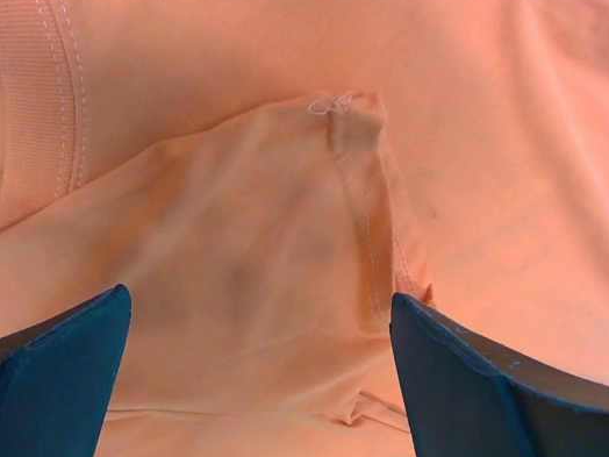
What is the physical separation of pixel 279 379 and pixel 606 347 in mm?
260

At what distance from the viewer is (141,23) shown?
0.145m

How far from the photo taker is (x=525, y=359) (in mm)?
93

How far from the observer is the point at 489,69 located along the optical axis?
203 millimetres

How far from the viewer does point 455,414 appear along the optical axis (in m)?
0.096

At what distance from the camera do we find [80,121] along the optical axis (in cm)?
14.9

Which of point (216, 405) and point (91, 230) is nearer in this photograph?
point (91, 230)

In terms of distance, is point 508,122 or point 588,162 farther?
point 588,162

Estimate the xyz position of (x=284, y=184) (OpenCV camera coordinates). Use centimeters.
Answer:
(-0.9, -1.8, 18.7)

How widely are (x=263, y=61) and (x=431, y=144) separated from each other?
3.40 inches

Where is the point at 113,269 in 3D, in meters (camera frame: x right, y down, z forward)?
(-0.075, 0.016, 0.173)

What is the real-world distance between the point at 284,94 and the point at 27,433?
0.442ft

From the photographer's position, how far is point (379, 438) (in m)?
0.285

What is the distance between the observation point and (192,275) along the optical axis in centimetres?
18.8

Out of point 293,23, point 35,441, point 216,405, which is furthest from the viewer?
point 216,405

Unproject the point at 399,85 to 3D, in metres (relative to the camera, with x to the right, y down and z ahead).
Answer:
(0.038, -0.058, 0.189)

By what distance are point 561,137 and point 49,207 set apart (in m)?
0.237

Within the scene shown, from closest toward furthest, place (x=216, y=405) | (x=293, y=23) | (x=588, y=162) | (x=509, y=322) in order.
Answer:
1. (x=293, y=23)
2. (x=216, y=405)
3. (x=588, y=162)
4. (x=509, y=322)

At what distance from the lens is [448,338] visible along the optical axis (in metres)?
0.103

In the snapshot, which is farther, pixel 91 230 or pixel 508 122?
pixel 508 122

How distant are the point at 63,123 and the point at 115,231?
0.042 meters

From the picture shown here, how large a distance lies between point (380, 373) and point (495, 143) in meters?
0.136

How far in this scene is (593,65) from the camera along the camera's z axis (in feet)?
0.740
